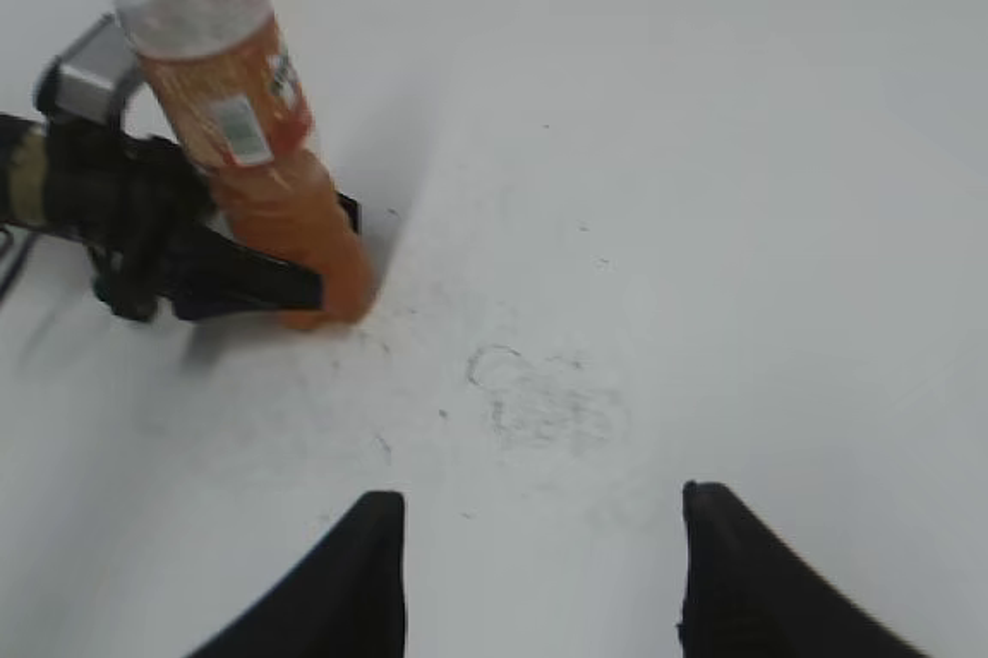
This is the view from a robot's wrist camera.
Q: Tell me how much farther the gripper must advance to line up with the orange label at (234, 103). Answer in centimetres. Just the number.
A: 26.7
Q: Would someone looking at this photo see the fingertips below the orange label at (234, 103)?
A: yes
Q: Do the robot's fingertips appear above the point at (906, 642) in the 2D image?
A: yes
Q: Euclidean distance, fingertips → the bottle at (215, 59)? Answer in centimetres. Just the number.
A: 29.1
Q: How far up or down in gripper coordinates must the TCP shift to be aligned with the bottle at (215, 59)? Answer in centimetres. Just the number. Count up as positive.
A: 5.0
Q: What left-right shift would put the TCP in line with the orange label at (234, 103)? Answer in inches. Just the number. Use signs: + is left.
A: 4.8
